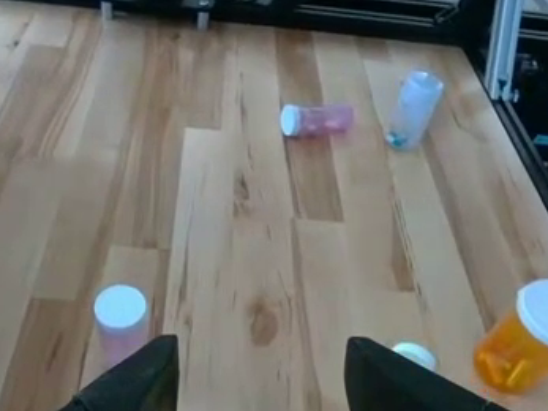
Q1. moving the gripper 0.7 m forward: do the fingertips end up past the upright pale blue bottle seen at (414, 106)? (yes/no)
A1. Yes.

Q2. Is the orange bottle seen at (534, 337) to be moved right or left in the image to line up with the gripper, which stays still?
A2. left

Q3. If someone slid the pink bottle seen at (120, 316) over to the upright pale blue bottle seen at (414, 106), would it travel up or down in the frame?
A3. up

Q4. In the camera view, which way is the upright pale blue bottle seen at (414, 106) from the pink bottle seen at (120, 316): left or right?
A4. right

